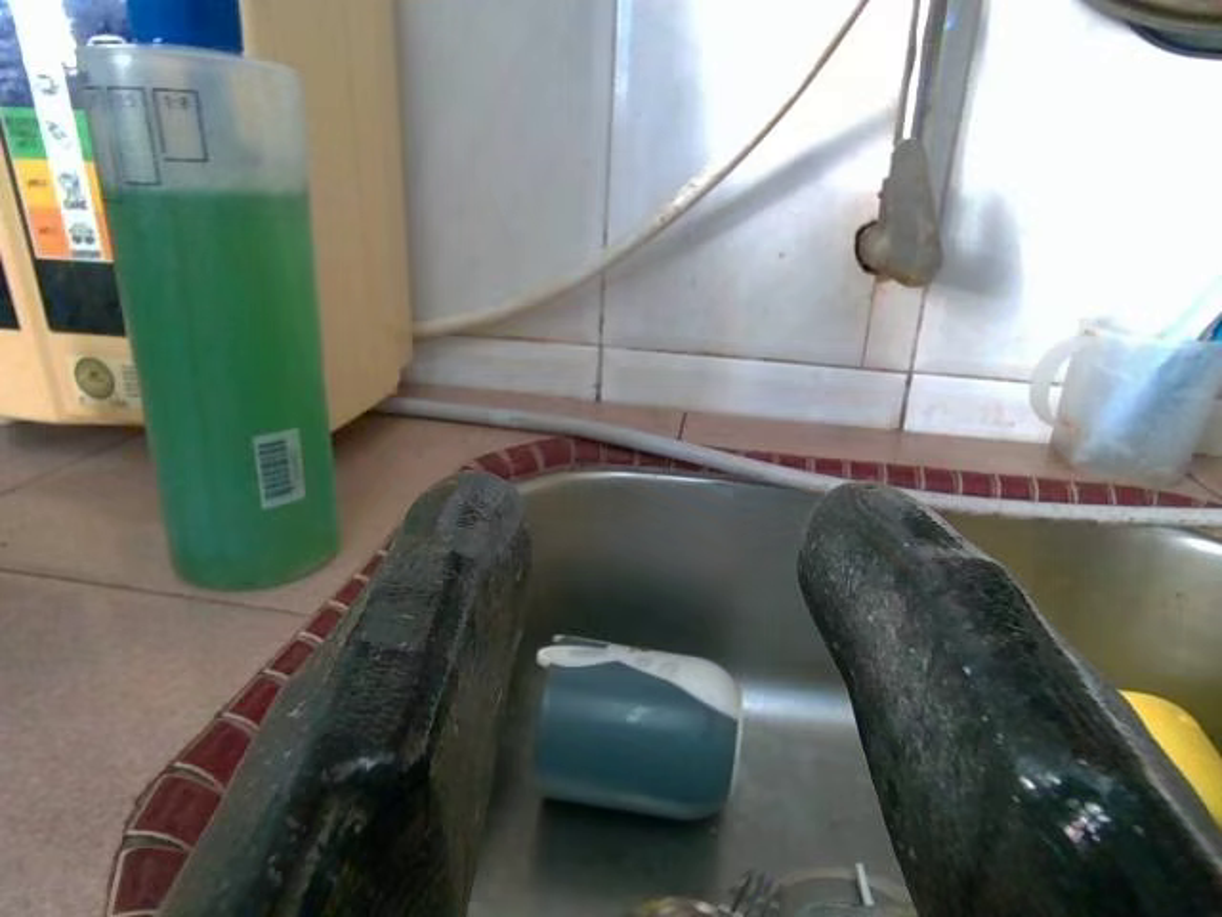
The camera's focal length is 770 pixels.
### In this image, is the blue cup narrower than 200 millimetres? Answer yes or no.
Yes.

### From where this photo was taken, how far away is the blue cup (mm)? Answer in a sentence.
It's 354 millimetres away.

